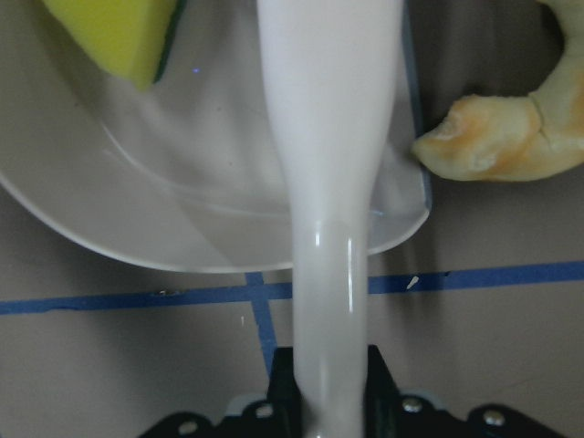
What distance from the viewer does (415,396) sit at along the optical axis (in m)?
0.116

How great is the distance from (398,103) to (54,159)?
15.2cm

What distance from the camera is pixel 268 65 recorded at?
0.401 feet

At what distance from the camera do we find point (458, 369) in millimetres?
221

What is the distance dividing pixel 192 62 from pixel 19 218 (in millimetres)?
145

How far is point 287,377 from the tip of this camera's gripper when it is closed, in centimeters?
3.1

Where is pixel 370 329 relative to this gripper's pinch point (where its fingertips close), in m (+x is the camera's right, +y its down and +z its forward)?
(0.029, 0.000, 0.064)

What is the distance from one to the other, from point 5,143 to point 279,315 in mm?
150

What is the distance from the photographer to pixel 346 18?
11.4 cm

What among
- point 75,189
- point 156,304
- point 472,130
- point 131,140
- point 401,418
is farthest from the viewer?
point 156,304

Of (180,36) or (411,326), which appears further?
(411,326)

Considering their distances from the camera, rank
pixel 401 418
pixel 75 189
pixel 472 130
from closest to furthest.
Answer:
1. pixel 401 418
2. pixel 472 130
3. pixel 75 189

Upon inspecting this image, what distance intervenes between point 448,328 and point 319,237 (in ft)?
0.411

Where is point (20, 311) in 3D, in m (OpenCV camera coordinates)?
(-0.177, 0.059, 0.274)

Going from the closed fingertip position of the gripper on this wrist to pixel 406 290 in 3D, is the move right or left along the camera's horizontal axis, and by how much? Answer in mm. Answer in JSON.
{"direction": "right", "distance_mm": 45}

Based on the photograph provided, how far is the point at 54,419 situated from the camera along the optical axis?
0.991 ft

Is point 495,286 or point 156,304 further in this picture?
point 156,304

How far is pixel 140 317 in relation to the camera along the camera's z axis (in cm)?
25.4

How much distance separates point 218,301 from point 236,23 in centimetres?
14.4

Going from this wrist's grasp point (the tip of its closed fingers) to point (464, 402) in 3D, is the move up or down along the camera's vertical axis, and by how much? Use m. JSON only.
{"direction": "down", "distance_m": 0.040}

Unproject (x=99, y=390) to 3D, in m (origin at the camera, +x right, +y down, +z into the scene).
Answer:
(-0.129, 0.113, 0.282)

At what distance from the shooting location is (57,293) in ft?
0.860

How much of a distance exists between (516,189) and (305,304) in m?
0.118

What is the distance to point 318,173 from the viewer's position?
0.400 feet

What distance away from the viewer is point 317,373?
0.418ft

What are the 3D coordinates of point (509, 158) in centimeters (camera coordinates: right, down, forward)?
(8.3, -2.4, 16.2)

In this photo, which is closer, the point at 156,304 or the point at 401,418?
the point at 401,418
